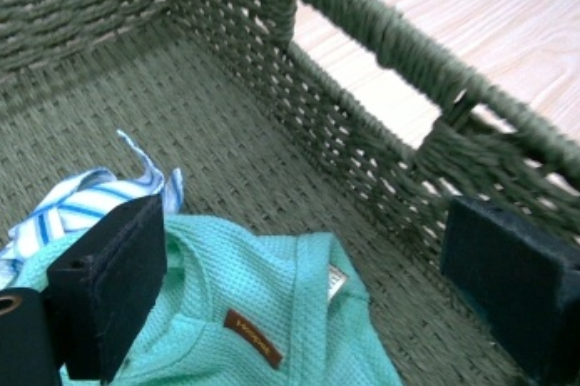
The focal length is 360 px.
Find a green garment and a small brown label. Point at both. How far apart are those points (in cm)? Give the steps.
Green garment: pixel (286, 276), depth: about 15.8 cm
Small brown label: pixel (253, 336), depth: about 15.8 cm
Offset in the image plane: about 3.0 cm
Depth offset = 15.8 - 15.8 = 0.0 cm
Distance = sqrt(offset in the image plane^2 + depth offset^2) = sqrt(3.0^2 + 0.0^2) = 3.0 cm
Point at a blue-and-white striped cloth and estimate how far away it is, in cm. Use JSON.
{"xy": [72, 211], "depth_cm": 16.8}
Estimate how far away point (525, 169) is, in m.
0.109
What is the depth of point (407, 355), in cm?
17.8
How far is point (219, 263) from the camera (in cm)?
16.4
